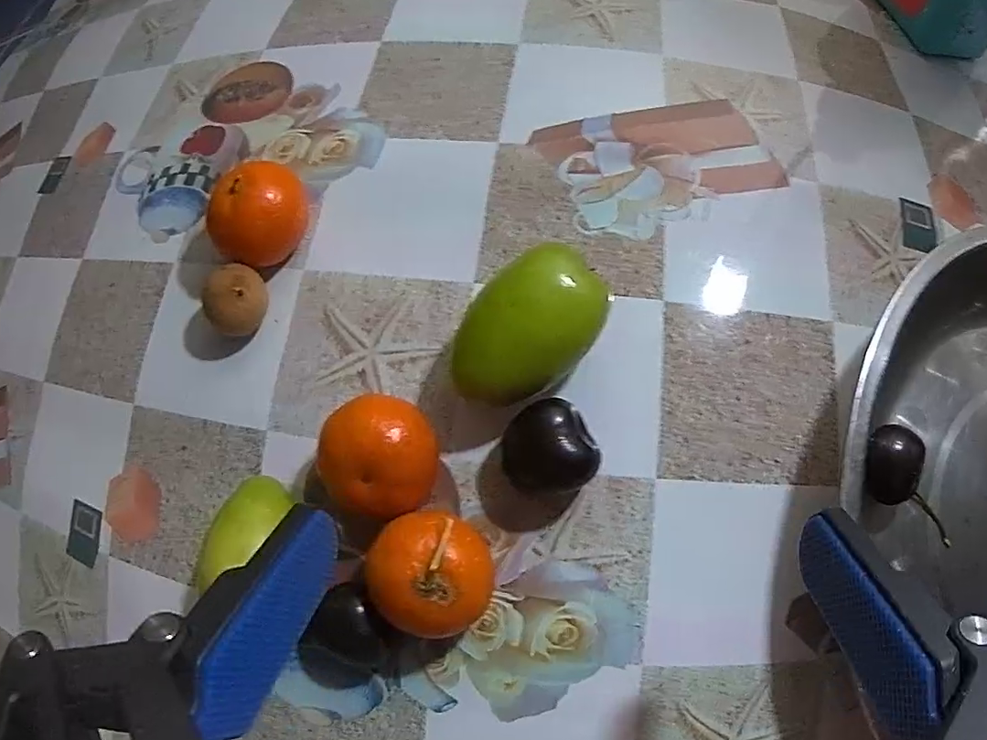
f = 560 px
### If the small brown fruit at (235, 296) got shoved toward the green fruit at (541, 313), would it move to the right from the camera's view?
yes

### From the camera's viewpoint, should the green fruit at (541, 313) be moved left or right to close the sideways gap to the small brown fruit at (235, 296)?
left

